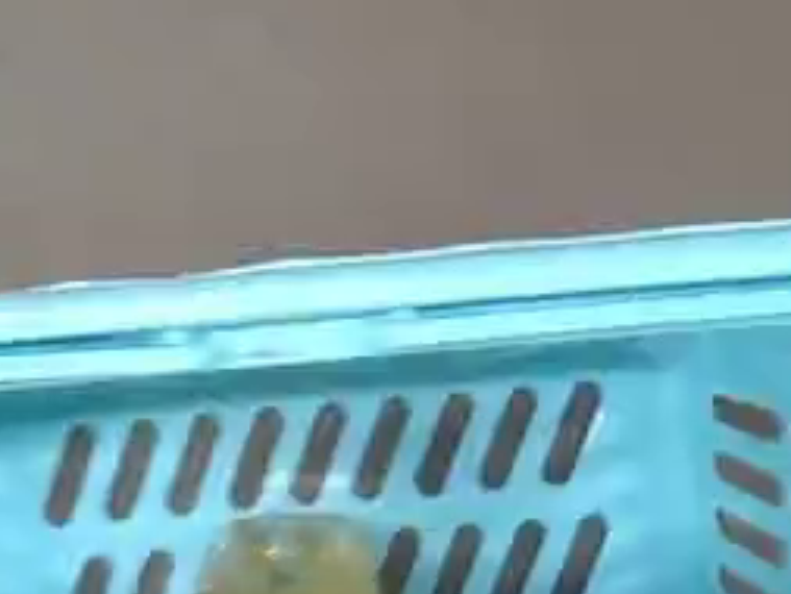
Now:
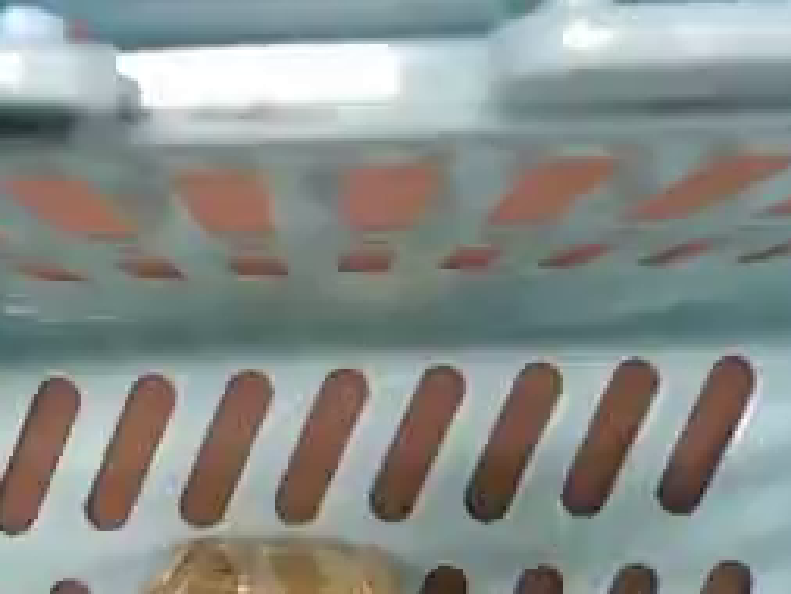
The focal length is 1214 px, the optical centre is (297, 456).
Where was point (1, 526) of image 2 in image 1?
[111, 518]
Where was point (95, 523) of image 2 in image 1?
[173, 513]
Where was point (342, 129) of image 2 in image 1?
[304, 363]
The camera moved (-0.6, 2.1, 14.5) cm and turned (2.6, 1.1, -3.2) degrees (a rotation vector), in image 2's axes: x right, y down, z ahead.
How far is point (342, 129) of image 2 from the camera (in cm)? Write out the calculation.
Same point in image 1: (304, 363)
Lens distortion: small
Without the rotation = (304, 363) rotated by (-2.6, -1.1, 3.2) degrees = (284, 418)
Parallax in y = 418 - 129 = 289 px
Pixels from centre = 418 - 456 = -38 px
Depth = (focal length * move down - pixels from centre * move ahead) / parallax = (1214 * 2.1 - (-38) * 14.5) / 289 = (2549.4 - (-551)) / 289 = 3100.4 / 289 = 10.7 cm
